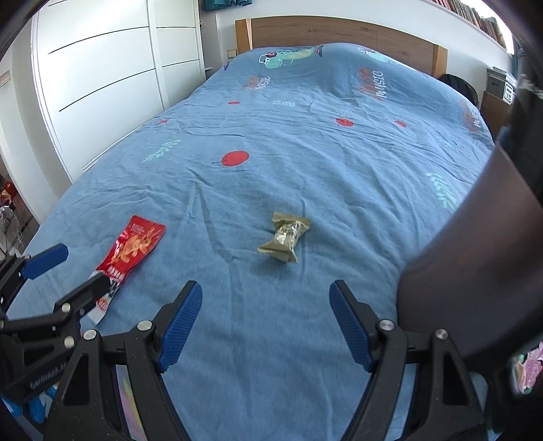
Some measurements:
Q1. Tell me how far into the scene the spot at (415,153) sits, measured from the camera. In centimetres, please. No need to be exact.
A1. roughly 33 cm

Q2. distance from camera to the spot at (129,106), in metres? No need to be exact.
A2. roughly 0.77 m

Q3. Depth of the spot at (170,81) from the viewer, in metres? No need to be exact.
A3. roughly 0.99 m

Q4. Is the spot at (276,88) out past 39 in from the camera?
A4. no

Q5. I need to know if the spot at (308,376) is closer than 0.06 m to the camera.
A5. no

